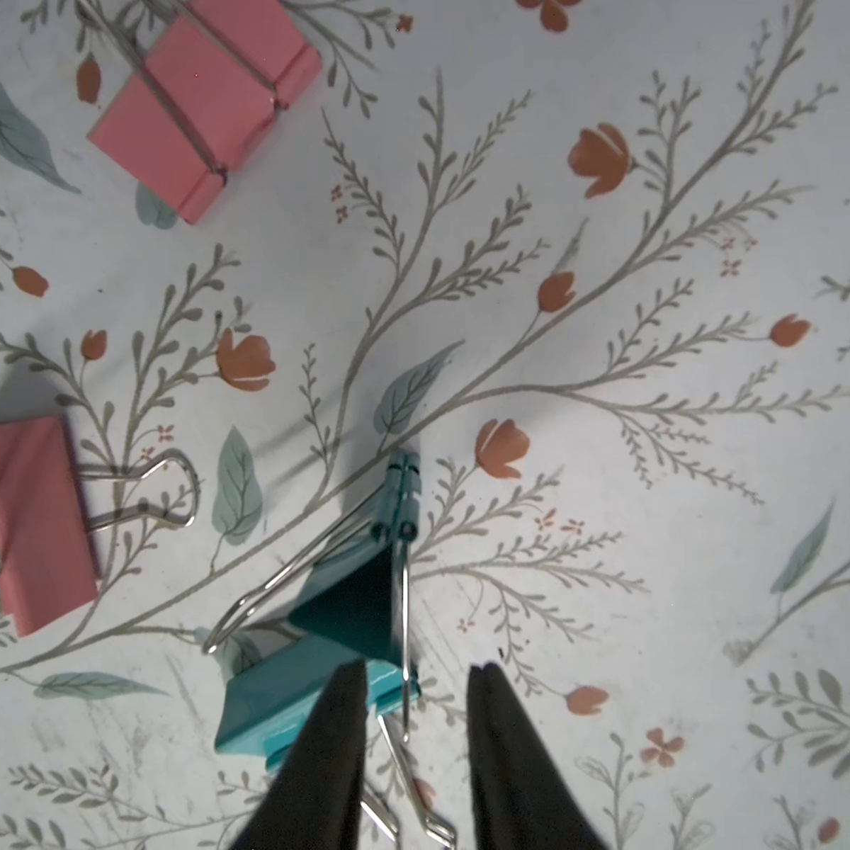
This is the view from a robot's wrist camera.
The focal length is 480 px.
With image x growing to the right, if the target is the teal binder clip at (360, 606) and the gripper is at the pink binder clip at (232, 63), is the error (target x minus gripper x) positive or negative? positive
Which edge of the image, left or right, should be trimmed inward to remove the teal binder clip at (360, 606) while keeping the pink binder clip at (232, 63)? right
